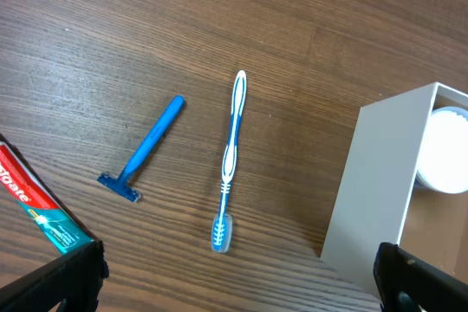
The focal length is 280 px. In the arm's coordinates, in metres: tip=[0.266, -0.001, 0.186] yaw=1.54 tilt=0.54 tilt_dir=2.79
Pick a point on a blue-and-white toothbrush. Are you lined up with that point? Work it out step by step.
Blue-and-white toothbrush: pixel (222, 225)
Spot straight below the gripper: (203, 199)
Gap right in the image ~ 0.017 m
Gap up in the image ~ -0.022 m
Image right, in the arm's axes = (cos(yaw), sin(yaw)) = (cos(1.54), sin(1.54)) = (0.031, 1.000)
Image up, in the arm's axes = (-sin(yaw), cos(yaw)) = (-1.000, 0.031)
Move = gap right * image right + gap up * image up = 0.017 * (0.031, 1.000) + (-0.022) * (-1.000, 0.031) = (0.023, 0.016) m
Target = tip + move = (0.266, -0.001) + (0.023, 0.016) = (0.289, 0.015) m
Distance to move = sqrt(0.023**2 + 0.016**2) = 0.028 m
Lined up (within 0.02 m)? 0.028 >= 0.02, so no
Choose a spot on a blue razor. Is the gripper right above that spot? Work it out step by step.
Blue razor: pixel (116, 185)
Spot straight below the gripper: (203, 199)
Gap right in the image ~ -0.084 m
Gap up in the image ~ 0.015 m
Image right, in the arm's axes = (cos(yaw), sin(yaw)) = (cos(1.54), sin(1.54)) = (0.031, 1.000)
Image up, in the arm's axes = (-sin(yaw), cos(yaw)) = (-1.000, 0.031)
Move = gap right * image right + gap up * image up = -0.084 * (0.031, 1.000) + 0.015 * (-1.000, 0.031) = (-0.018, -0.084) m
Target = tip + move = (0.266, -0.001) + (-0.018, -0.084) = (0.248, -0.085) m
Distance to move = sqrt((-0.018)**2 + (-0.084)**2) = 0.086 m
Lined up (within 0.02 m)? 0.086 >= 0.02, so no
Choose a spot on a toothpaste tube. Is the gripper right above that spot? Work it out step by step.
Toothpaste tube: pixel (56, 224)
Spot straight below the gripper: (203, 199)
Gap right in the image ~ -0.132 m
Gap up in the image ~ -0.021 m
Image right, in the arm's axes = (cos(yaw), sin(yaw)) = (cos(1.54), sin(1.54)) = (0.031, 1.000)
Image up, in the arm's axes = (-sin(yaw), cos(yaw)) = (-1.000, 0.031)
Move = gap right * image right + gap up * image up = -0.132 * (0.031, 1.000) + (-0.021) * (-1.000, 0.031) = (0.017, -0.133) m
Target = tip + move = (0.266, -0.001) + (0.017, -0.133) = (0.283, -0.134) m
Distance to move = sqrt(0.017**2 + (-0.133)**2) = 0.134 m
Lined up (within 0.02 m)? 0.134 >= 0.02, so no
